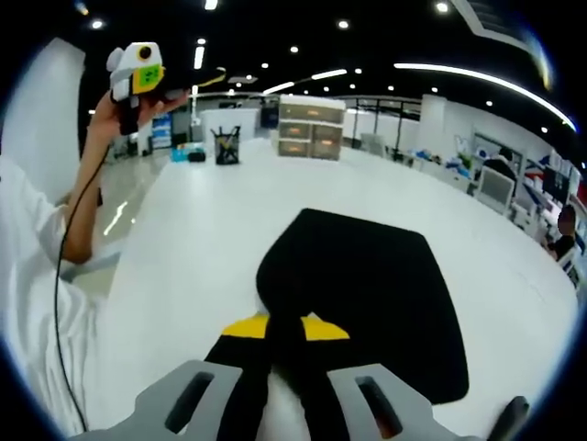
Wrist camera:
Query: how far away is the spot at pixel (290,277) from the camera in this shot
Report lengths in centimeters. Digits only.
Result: 16.3
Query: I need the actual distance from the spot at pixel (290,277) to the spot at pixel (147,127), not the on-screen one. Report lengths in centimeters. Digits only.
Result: 791.8
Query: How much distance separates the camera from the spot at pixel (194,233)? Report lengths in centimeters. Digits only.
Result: 22.8
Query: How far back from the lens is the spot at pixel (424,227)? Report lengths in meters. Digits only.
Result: 0.282
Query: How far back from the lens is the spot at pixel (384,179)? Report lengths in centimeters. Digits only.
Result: 53.7
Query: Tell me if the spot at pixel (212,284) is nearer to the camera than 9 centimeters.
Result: no
